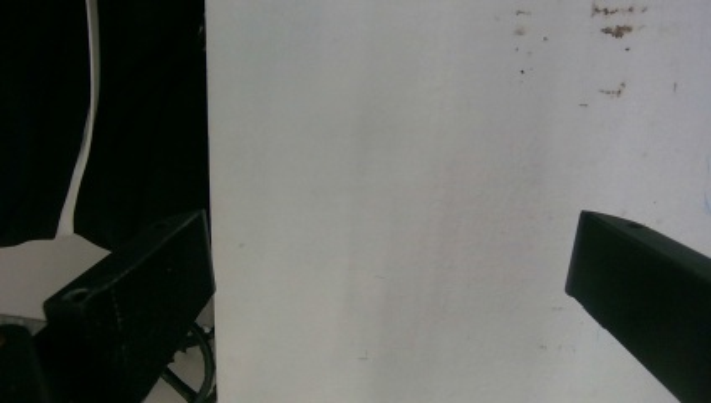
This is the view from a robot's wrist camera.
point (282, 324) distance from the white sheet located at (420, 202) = 0.119 m.
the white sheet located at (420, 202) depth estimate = 0.223 m.
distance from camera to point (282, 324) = 0.238 m.
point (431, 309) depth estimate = 0.232 m.
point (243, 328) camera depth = 0.240 m.
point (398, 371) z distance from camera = 0.239 m.
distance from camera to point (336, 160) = 0.221 m.
